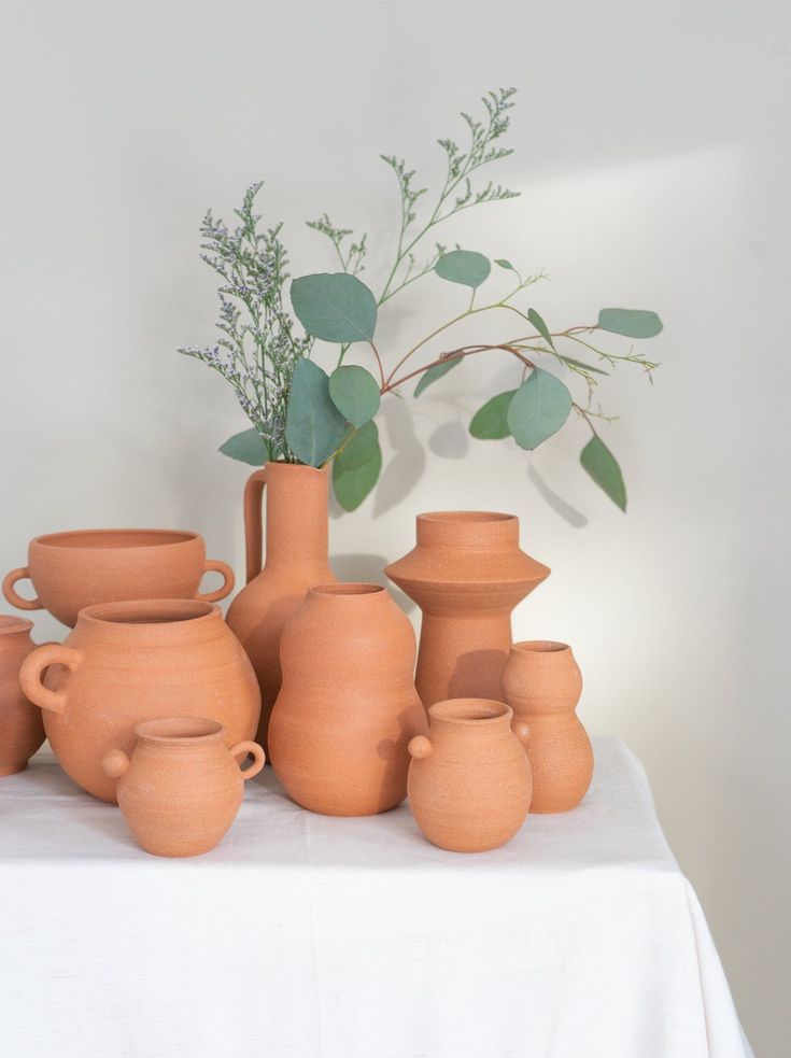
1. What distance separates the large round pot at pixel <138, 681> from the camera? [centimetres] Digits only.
116
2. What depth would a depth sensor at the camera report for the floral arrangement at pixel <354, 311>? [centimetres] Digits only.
126
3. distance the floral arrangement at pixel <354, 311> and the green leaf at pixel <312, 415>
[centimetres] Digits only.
8
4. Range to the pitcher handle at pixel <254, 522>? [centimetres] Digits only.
135
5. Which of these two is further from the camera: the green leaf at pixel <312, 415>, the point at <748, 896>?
point at <748, 896>
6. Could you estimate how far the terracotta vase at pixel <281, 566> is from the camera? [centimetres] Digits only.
129
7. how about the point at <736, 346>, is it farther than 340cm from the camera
No
